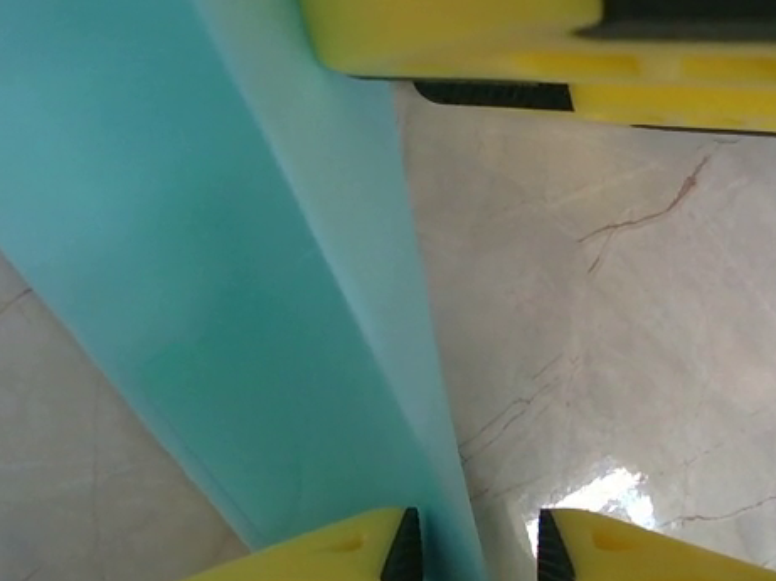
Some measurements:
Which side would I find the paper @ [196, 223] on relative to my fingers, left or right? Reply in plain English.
From the hand's current position, the paper @ [196, 223] is to the left.
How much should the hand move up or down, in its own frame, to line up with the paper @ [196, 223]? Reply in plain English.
The gripper's vertical error to the paper @ [196, 223], expressed in its own frame, is 1.8 in up.
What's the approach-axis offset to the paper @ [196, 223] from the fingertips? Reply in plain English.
The axial distance from the jaws to the paper @ [196, 223] is 0.3 in.
